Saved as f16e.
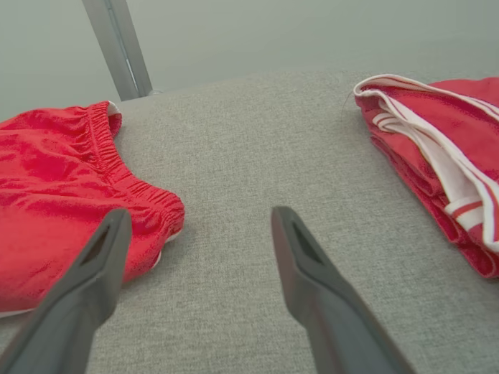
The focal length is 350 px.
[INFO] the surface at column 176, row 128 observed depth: 309 millimetres
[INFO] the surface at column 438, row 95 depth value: 254 millimetres
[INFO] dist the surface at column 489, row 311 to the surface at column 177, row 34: 521 millimetres
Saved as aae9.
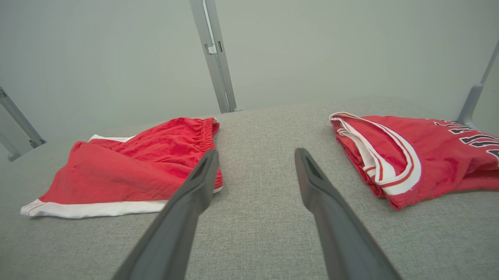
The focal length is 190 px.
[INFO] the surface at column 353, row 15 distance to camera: 517 millimetres
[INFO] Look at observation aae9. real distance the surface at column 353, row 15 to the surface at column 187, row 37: 476 millimetres
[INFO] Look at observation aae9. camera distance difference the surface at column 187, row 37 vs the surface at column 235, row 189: 310 millimetres
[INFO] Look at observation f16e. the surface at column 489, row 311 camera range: 171 millimetres
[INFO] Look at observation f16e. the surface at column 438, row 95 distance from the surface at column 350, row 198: 96 millimetres
